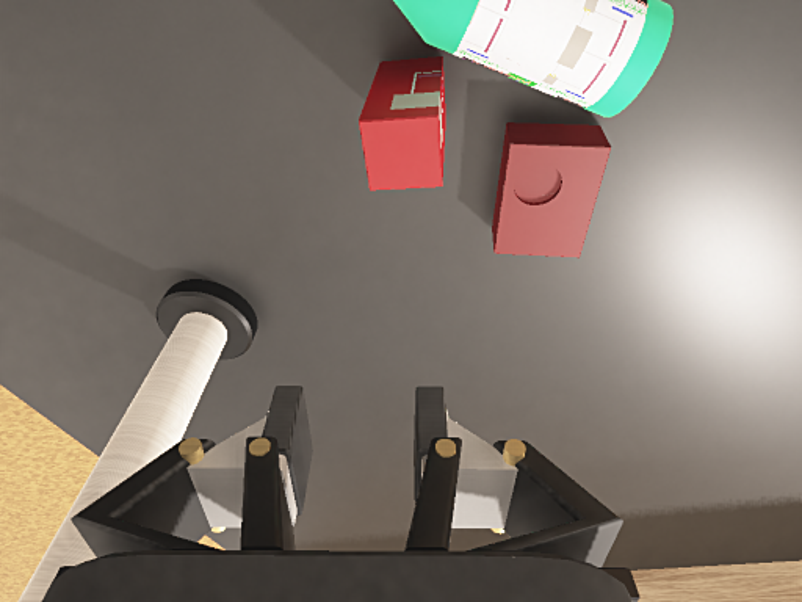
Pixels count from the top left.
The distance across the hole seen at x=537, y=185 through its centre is 3 centimeters.
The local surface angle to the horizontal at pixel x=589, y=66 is 8°.
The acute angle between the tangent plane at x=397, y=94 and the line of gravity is 0°.
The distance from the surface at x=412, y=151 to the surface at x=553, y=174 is 12 centimeters.
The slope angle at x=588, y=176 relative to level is 0°.
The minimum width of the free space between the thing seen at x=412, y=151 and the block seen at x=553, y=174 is 4 centimeters.
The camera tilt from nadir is 42°.
